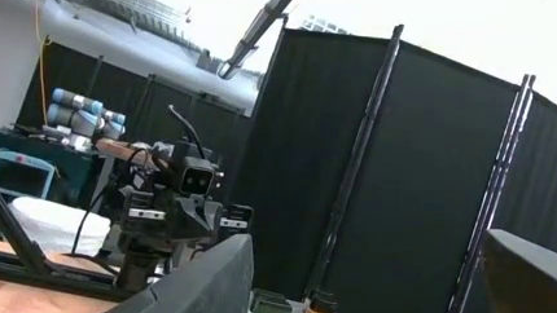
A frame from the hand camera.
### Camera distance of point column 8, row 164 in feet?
About 8.8 ft.

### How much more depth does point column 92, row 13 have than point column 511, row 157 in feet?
About 11.0 ft.

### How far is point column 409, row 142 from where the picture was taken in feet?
About 4.9 ft.

